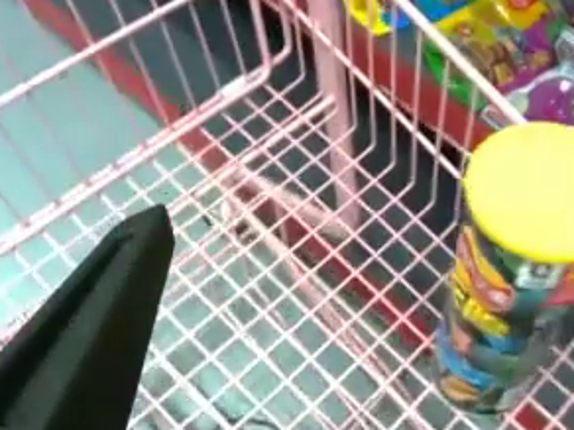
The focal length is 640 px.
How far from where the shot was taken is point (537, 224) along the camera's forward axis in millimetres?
247

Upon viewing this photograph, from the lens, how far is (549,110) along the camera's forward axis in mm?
609

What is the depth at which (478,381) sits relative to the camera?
354mm

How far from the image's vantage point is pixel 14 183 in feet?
3.898

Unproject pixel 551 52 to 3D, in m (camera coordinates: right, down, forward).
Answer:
(0.280, -0.174, 0.662)

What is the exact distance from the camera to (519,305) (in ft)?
0.905

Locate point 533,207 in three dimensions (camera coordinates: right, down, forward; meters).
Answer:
(0.100, -0.004, 0.250)

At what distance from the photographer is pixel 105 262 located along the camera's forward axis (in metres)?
0.111

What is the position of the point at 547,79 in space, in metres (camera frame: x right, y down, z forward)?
(0.260, -0.136, 0.624)

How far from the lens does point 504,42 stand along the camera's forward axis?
2.163 ft

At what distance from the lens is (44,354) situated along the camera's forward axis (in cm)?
9.2

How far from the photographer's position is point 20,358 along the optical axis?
90mm

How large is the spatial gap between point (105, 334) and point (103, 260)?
0.017 meters
